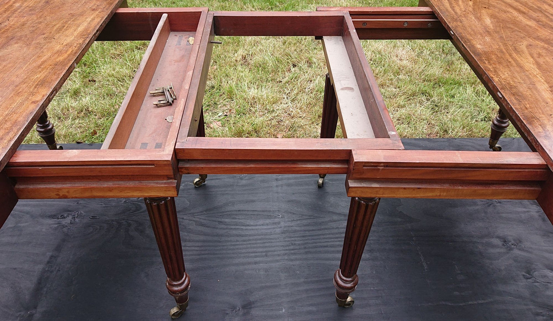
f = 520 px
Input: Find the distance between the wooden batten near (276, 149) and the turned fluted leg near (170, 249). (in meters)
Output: 0.58 m
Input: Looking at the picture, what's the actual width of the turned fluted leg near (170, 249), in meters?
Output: 0.08 m
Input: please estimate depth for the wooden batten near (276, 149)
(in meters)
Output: 1.59 m
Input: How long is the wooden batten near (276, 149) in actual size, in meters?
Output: 0.70 m
